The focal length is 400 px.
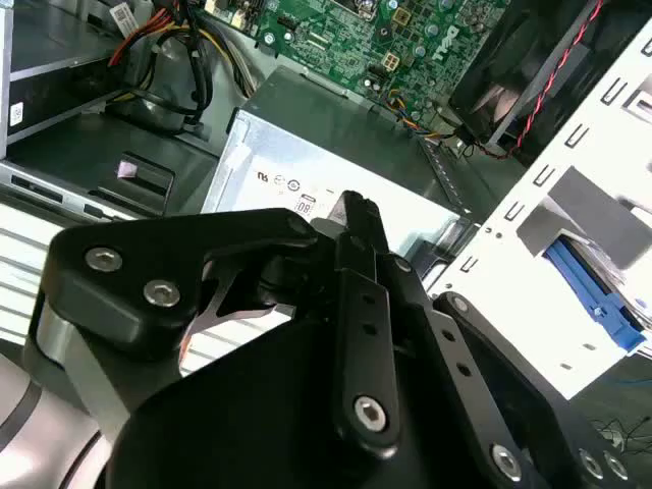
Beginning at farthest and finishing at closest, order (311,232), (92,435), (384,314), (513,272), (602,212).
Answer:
1. (513,272)
2. (92,435)
3. (602,212)
4. (311,232)
5. (384,314)

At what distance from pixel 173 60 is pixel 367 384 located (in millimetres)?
335

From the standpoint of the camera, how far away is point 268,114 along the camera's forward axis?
21.0cm

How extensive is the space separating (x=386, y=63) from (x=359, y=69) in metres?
0.022

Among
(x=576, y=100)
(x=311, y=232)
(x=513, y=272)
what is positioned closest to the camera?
(x=311, y=232)

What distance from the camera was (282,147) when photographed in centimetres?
20.7

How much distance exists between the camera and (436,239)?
0.232 metres

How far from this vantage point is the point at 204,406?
2.43 inches

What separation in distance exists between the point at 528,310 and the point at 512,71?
13.05 inches

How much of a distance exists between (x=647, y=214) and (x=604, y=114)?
0.270 metres

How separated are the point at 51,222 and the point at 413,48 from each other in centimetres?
27.0

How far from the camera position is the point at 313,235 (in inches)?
4.49

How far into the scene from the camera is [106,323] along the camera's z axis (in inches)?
2.68

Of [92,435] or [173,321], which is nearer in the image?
[173,321]

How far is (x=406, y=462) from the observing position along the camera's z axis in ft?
0.214

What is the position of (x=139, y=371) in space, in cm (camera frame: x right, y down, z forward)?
(-3.2, 2.2, 6.9)

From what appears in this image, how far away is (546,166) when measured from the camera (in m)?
0.191

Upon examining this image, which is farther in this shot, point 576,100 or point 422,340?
point 576,100

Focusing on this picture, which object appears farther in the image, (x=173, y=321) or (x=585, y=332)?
(x=585, y=332)

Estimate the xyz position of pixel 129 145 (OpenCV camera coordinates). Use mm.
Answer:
(-156, -77, 319)

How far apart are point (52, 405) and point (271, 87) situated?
372 millimetres

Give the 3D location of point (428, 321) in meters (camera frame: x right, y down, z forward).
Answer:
(0.024, 0.018, 0.094)

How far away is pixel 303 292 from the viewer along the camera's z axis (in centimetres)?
11.0
